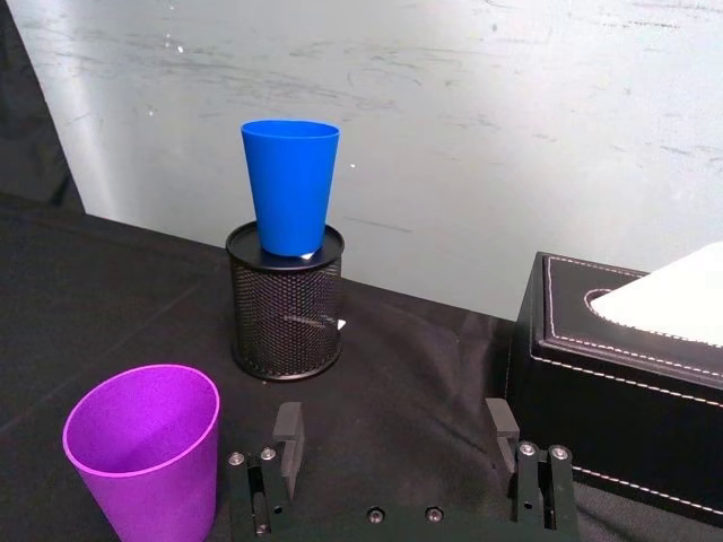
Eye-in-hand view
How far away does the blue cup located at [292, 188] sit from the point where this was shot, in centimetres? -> The range from the camera to the blue cup located at [292, 188] is 27.5 centimetres.
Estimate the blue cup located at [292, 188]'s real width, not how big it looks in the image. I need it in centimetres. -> Width-wise, the blue cup located at [292, 188] comes in at 5.1 centimetres.
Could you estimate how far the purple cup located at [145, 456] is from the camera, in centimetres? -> Relative to the camera, the purple cup located at [145, 456] sits at a depth of 23.8 centimetres.
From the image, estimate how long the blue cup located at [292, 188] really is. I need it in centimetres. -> Judging from the image, the blue cup located at [292, 188] is about 9.8 centimetres long.
